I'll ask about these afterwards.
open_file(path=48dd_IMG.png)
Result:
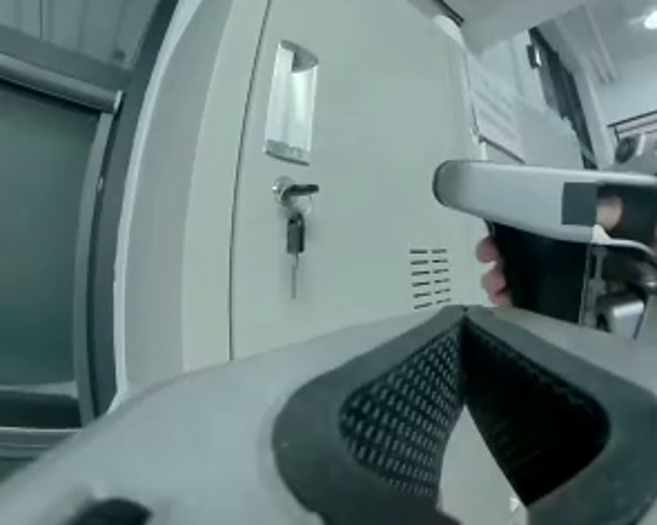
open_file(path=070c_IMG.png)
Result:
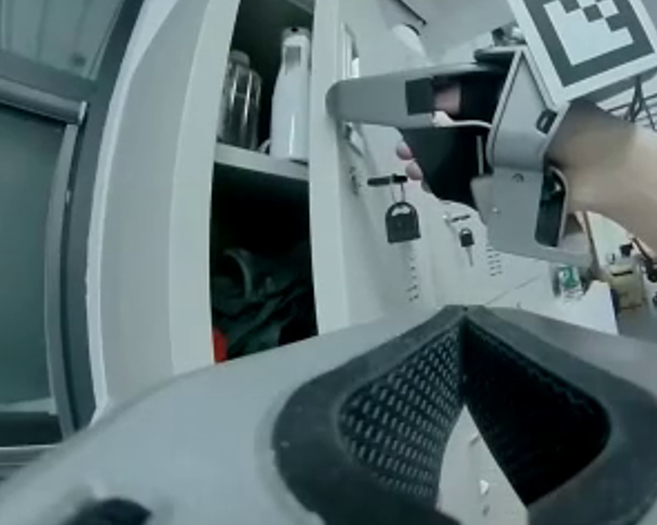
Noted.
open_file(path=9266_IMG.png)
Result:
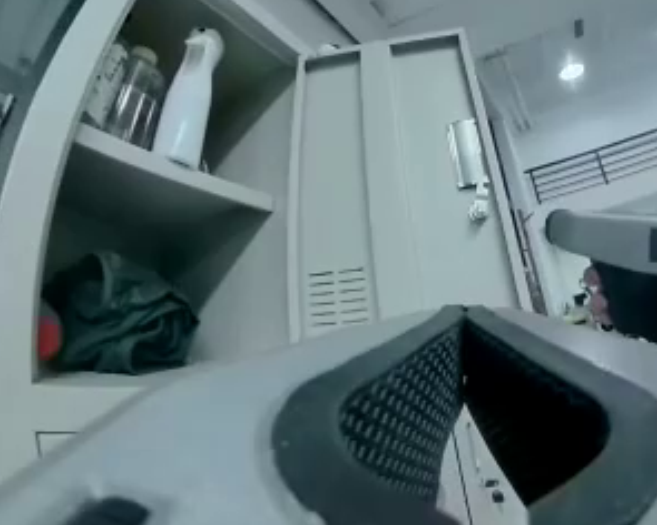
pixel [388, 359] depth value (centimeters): 8.8
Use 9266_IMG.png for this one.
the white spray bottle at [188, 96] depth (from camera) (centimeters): 38.6
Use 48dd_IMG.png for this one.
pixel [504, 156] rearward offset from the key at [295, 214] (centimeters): 23.5
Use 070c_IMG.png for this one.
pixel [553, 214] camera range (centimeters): 15.1
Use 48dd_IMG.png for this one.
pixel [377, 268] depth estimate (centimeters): 31.1
